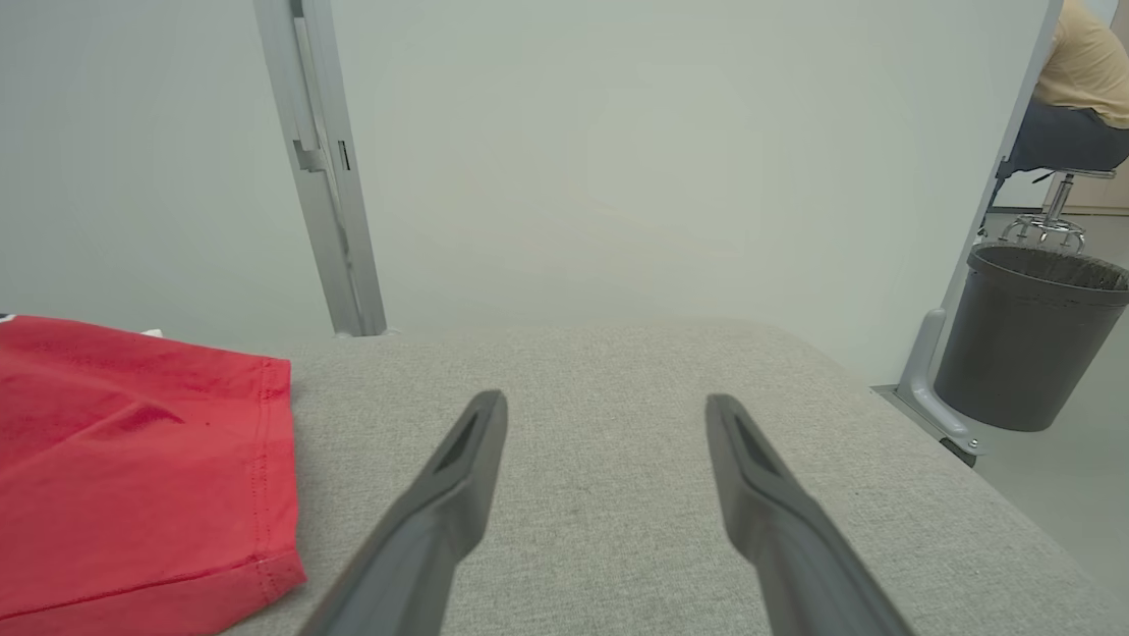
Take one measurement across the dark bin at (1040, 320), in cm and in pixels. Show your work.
Physical size ~ 38.1 cm
Edges: (1004, 429), (1065, 247)
Size in the image = sqrt((1065 - 1004)**2 + (429 - 247)**2) = 192 px
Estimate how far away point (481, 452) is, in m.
0.09
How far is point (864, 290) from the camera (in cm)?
87.1
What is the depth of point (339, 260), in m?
0.69
